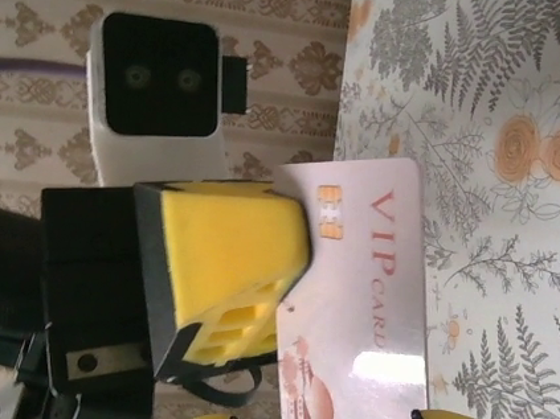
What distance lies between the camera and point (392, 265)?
9.4 centimetres

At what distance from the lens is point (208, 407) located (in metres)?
0.725

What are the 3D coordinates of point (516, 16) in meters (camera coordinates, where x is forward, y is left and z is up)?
(0.305, -0.143, 0.116)

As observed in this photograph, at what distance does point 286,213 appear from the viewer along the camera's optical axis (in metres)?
0.118

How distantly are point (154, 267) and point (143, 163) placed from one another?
0.060m

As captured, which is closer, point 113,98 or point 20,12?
point 113,98

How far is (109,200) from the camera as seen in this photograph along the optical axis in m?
0.175

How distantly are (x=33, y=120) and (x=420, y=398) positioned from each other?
2.105 ft

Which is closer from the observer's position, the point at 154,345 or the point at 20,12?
the point at 154,345

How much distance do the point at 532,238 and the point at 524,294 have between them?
0.032m

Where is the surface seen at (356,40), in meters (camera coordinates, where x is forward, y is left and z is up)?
(0.589, -0.088, 0.191)

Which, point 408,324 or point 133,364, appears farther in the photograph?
point 133,364

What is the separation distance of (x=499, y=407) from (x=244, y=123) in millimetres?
486

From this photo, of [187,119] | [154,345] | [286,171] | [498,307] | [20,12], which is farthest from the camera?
[20,12]

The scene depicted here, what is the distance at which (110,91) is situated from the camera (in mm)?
180

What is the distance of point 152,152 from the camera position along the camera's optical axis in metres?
0.190

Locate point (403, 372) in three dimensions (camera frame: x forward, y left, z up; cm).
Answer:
(9.5, -2.3, -3.1)

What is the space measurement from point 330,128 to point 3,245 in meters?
0.520

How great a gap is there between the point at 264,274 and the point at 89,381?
0.295ft

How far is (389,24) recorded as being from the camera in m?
0.497

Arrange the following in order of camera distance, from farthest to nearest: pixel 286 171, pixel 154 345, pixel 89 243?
1. pixel 89 243
2. pixel 154 345
3. pixel 286 171

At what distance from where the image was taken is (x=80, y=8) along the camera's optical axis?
24.59 inches

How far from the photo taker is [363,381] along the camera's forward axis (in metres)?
0.107
